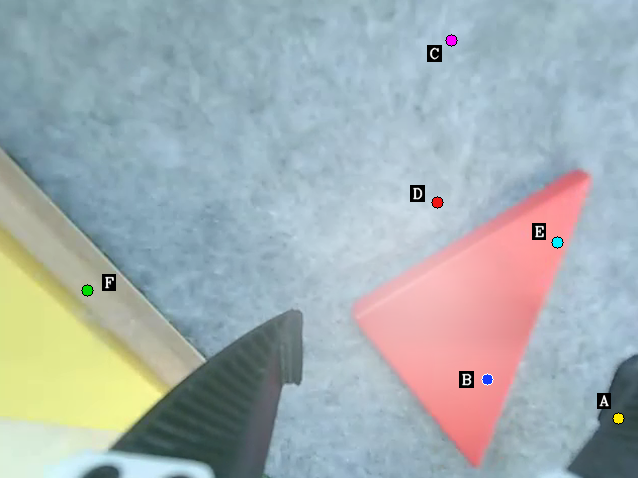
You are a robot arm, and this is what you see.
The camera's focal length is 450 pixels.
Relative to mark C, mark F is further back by 2.2cm.
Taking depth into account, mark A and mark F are 12.6cm apart.
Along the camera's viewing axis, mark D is 11.8cm out.
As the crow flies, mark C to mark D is 3.9cm.
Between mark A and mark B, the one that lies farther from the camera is mark B.
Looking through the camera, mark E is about 11.2cm away.
